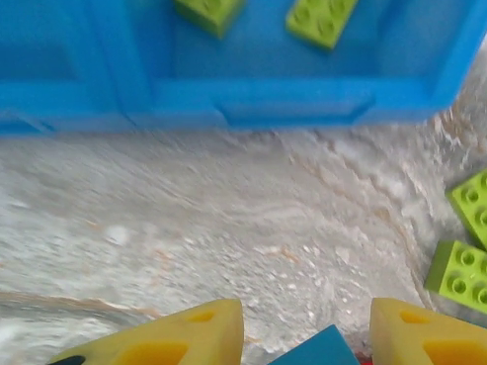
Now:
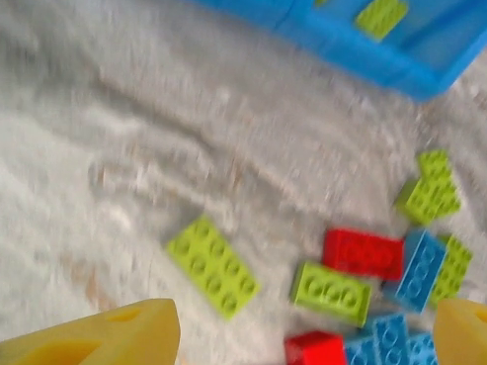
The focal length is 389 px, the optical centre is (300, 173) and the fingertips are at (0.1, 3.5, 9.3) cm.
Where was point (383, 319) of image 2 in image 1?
out of view
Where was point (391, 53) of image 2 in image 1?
[333, 83]
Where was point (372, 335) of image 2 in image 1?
out of view
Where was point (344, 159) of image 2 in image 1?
[325, 250]
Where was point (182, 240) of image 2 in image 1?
out of view
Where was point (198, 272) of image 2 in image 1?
out of view
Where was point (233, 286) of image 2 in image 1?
out of view
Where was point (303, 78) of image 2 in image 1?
[230, 155]
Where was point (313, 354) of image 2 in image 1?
out of view
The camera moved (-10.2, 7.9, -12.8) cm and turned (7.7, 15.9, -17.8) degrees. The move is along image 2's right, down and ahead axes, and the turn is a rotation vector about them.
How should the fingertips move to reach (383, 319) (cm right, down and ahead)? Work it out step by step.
In image 1: out of view, so can't triangulate
Estimated depth ≈ 29.8 cm
Right of the camera = (x − centre x) × depth ÷ focal length = (383 − 300) × 29.8 ÷ 389 = 6.4 cm
Down from the camera = (y − centre y) × depth ÷ focal length = (319 − 173) × 29.8 ÷ 389 = 11.2 cm
Offset = (right, down, depth) − fingertips = (6.4, 11.2, 29.8) − (0.1, 3.5, 9.3) = (6.3, 7.7, 20.5) cm
Would the fingertips close on that exact spot? no
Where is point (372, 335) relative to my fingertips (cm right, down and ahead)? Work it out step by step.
In image 1: out of view, so can't triangulate
Estimated depth ≈ 29.1 cm
Right of the camera = (x − centre x) × depth ÷ focal length = (372 − 300) × 29.1 ÷ 389 = 5.4 cm
Down from the camera = (y − centre y) × depth ÷ focal length = (335 − 173) × 29.1 ÷ 389 = 12.1 cm
Offset = (right, down, depth) − fingertips = (5.4, 12.1, 29.1) − (0.1, 3.5, 9.3) = (5.3, 8.6, 19.8) cm
Would the fingertips close on that exact spot? no
